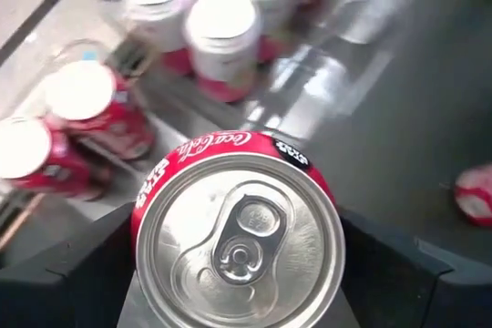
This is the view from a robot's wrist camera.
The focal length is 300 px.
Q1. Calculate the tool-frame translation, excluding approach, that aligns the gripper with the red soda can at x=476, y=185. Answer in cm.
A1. Right 25.0 centimetres, down 5.8 centimetres.

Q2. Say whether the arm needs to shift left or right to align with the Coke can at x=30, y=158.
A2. Left.

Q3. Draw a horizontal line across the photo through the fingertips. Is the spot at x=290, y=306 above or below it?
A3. Below.

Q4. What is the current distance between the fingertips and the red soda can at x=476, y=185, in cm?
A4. 30.6 centimetres.

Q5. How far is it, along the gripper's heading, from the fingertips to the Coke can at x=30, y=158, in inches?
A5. 5.2 inches.

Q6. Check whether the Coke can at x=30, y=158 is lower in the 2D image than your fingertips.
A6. No.

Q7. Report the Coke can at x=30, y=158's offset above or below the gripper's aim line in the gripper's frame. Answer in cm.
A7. Down 2.0 centimetres.

